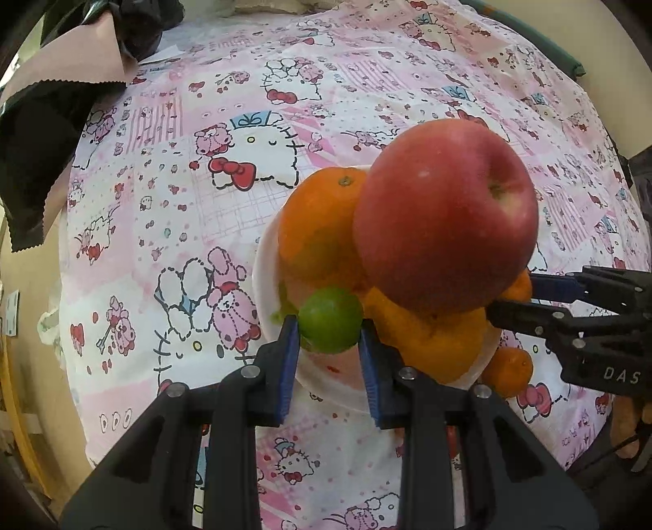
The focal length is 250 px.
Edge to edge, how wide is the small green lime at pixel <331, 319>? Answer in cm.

2.9 cm

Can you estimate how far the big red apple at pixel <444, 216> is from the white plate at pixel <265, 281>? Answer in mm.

127 mm

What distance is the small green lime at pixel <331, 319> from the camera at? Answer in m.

0.107 m

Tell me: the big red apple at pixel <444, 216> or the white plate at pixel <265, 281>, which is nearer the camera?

The big red apple

